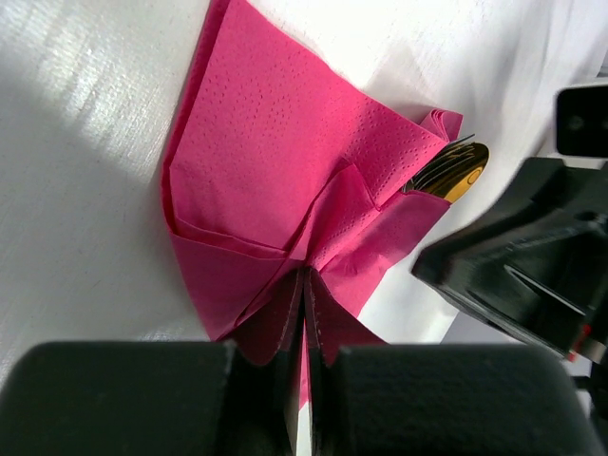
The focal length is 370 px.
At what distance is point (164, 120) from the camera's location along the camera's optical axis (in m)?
0.087

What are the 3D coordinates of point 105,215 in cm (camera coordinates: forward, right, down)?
(8.9, -4.5, -0.4)

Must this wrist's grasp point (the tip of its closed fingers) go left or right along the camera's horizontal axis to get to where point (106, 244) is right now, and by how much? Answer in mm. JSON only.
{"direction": "left", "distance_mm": 45}

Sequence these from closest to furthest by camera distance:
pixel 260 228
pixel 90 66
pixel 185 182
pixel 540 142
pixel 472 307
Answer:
pixel 90 66
pixel 185 182
pixel 260 228
pixel 472 307
pixel 540 142

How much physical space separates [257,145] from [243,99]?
1.4 cm

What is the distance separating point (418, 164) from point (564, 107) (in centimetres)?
14.4

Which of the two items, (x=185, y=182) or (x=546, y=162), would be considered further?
(x=546, y=162)

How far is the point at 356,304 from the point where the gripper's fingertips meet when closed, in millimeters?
46

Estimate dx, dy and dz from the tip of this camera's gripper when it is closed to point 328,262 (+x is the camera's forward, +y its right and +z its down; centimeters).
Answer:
(0.3, 1.5, -0.5)

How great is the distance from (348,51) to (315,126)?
0.093 feet

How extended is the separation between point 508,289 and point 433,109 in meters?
0.095

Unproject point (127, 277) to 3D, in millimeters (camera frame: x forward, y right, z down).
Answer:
(99, -44, 12)

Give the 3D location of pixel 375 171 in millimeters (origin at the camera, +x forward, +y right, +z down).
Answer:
(151, 33, -25)

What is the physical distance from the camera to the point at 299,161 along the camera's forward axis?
0.409ft

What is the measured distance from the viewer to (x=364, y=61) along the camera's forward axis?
132 millimetres

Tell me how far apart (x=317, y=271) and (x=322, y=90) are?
64 millimetres

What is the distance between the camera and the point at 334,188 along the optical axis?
15.0cm

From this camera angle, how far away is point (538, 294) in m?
0.170

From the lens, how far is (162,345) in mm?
34

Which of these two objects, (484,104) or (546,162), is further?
(484,104)

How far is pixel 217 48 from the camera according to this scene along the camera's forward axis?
0.088 metres

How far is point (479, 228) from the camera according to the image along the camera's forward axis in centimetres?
17.4

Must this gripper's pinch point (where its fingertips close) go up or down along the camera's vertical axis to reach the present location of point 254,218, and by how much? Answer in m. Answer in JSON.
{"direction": "up", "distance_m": 0.021}

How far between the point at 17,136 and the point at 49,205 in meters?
0.015

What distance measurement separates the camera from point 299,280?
0.128 meters

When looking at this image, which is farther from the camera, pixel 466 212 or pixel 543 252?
pixel 466 212

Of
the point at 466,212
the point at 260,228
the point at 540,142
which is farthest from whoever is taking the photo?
the point at 540,142
